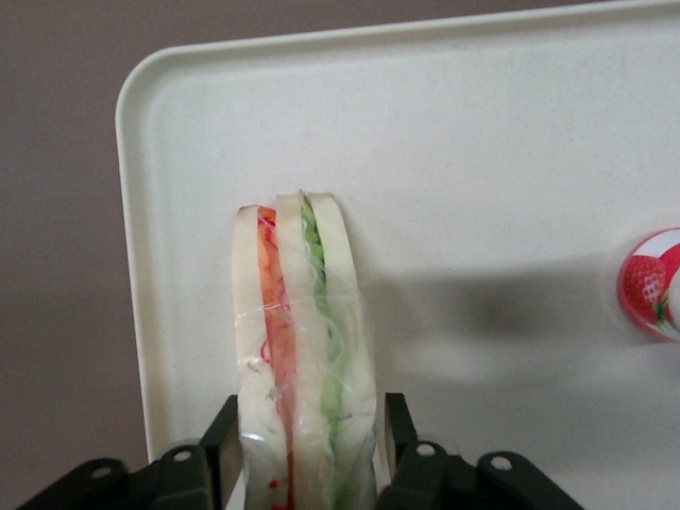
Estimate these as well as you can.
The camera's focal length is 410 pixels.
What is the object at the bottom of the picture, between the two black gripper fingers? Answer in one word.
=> Sandwich
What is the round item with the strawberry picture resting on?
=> It is resting on the white tray.
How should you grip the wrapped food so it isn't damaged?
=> Gently, without squashing the soft bread.
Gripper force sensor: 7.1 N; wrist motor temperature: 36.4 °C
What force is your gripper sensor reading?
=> 7.1 N
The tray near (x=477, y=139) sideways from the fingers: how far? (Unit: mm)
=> 73 mm right
